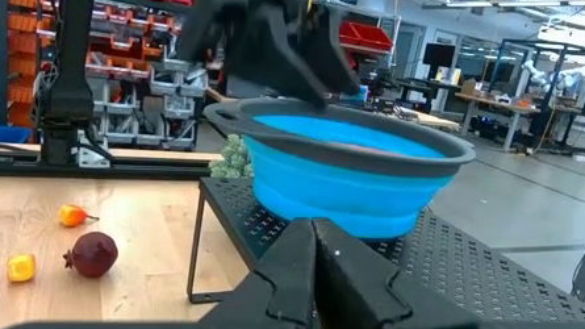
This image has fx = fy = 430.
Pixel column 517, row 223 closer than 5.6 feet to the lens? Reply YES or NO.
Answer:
NO.
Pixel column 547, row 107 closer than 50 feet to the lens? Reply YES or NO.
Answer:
YES.
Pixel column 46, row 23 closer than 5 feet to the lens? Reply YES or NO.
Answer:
NO.
